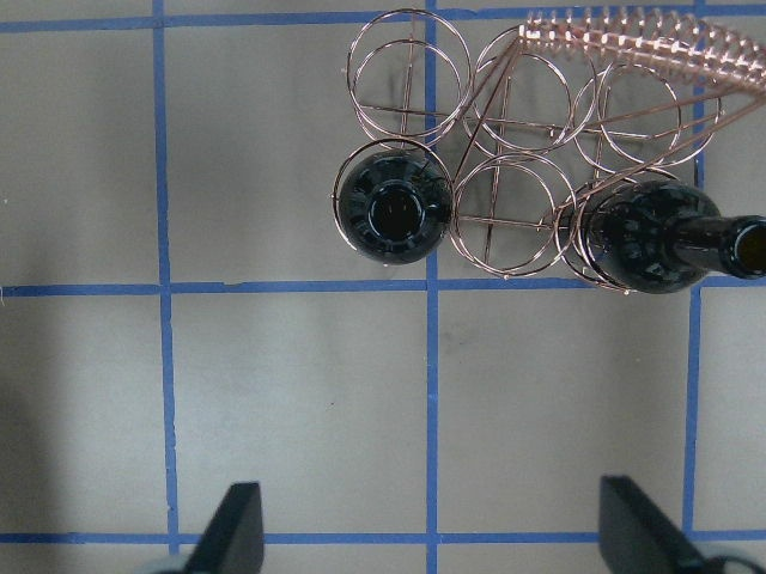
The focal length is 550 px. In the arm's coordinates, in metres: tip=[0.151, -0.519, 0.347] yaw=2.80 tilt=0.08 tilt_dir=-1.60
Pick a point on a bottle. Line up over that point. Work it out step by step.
Bottle: pixel (395, 200)
Spot straight below the gripper: (410, 346)
Error right in the image ≈ -0.009 m
Error up in the image ≈ 0.097 m
Image right, in the arm's axes = (cos(yaw), sin(yaw)) = (cos(2.80), sin(2.80)) = (-0.942, 0.335)
Image up, in the arm's axes = (-sin(yaw), cos(yaw)) = (-0.335, -0.942)
Move = error right * image right + error up * image up = -0.009 * (-0.942, 0.335) + 0.097 * (-0.335, -0.942) = (-0.024, -0.094) m
New position = tip + move = (0.151, -0.519) + (-0.024, -0.094) = (0.127, -0.613) m
Length of the move = sqrt((-0.024)^2 + (-0.094)^2) = 0.097 m
Lined up to begin with (within 0.02 m)? 0.097 >= 0.02, so no
